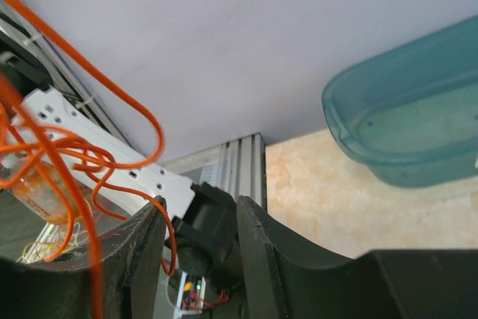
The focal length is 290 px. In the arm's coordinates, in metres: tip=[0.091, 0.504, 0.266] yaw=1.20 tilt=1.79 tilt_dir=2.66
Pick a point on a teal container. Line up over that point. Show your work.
Teal container: at (420, 133)
Where the gripper would land: below the picture
Gap right in the picture ≈ 0.247 m
Gap up in the picture ≈ 0.260 m
Picture right, in the arm's axes = (cos(yaw), sin(yaw)) = (cos(1.20), sin(1.20)) = (0.362, 0.932)
Picture up, in the arm's axes = (-sin(yaw), cos(yaw)) = (-0.932, 0.362)
Move = gap right × picture right + gap up × picture up = 0.247 × (0.362, 0.932) + 0.260 × (-0.932, 0.362) = (-0.153, 0.324) m
Goal = tip + move = (0.091, 0.504) + (-0.153, 0.324) = (-0.062, 0.828) m
Distance to move = √((-0.153)² + 0.324²) = 0.358 m
Already lined up (within 0.02 m)? 0.358 ≥ 0.02, so no
